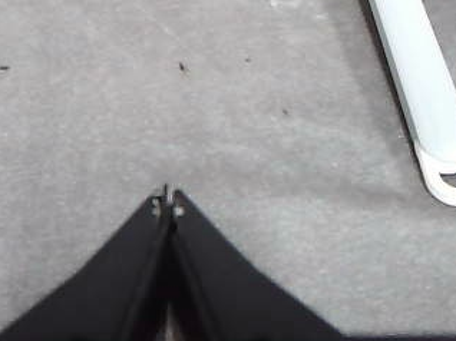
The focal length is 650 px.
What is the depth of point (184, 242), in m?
0.105
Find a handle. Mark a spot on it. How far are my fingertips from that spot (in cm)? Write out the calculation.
Where the fingertips would meet: pixel (172, 237), depth ≈ 12.3 cm
Handle: pixel (435, 115), depth ≈ 23.4 cm
Forward = object depth − fingertip depth = 23.4 − 12.3 = 11.1 cm
Right of the fingertips ≈ 9.5 cm
Down from the fingertips ≈ -1.7 cm
Total distance = √(forward² + right² + down²) = √(11.1² + 9.5² + (-1.7)²) = 14.7 cm
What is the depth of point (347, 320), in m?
0.191
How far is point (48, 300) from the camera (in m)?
0.088
